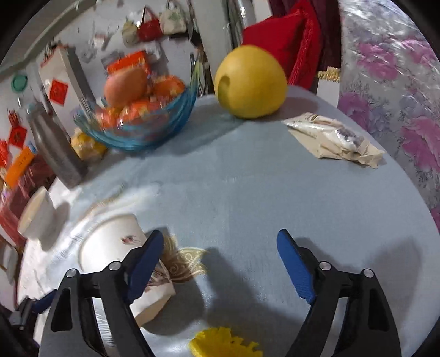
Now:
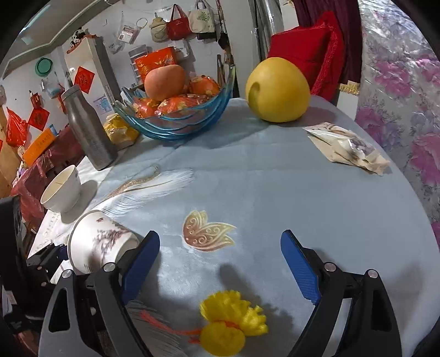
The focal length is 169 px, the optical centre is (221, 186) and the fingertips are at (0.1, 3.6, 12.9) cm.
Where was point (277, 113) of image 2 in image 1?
[251, 107]
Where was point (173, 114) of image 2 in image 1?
[135, 122]
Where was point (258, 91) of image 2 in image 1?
[227, 86]
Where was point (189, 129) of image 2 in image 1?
[154, 136]
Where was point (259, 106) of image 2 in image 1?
[231, 102]
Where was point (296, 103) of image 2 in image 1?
[271, 95]
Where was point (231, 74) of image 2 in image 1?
[195, 71]
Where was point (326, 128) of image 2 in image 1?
[308, 119]
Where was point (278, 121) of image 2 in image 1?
[253, 117]
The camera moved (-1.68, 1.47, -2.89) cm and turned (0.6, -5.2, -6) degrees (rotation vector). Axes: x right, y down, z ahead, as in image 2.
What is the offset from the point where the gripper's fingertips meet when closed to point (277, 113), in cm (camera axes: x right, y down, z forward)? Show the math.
Match in image 1: (251, 107)
Lens distortion: too large to triangulate
Depth: about 24.9 cm
Right of the camera: about 9.3 cm
Down from the camera: about -12.1 cm
From the fingertips = (right, down, depth) - fingertips = (9.3, -12.1, 24.9) - (0.1, 3.6, 12.9) = (9.2, -15.7, 12.0) cm
Between the fingers? no
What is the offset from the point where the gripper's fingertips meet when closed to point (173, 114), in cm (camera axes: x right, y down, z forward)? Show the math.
Match in image 1: (135, 122)
Lens distortion: too large to triangulate
Depth: about 24.3 cm
Right of the camera: about -7.5 cm
Down from the camera: about -11.3 cm
From the fingertips = (right, down, depth) - fingertips = (-7.5, -11.3, 24.3) - (0.1, 3.6, 12.9) = (-7.6, -14.9, 11.4) cm
Between the fingers? no
